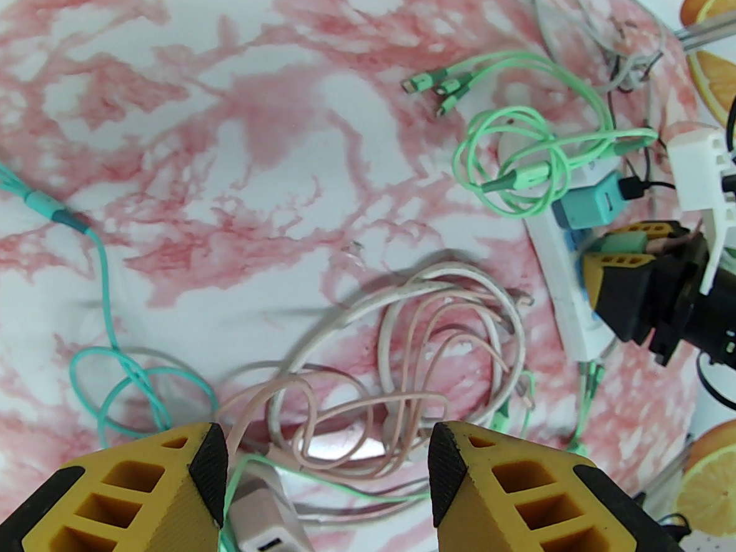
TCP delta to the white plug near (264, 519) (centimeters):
left: 2, down: 11, forward: 2
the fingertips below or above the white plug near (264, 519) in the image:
above
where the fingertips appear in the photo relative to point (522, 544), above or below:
above
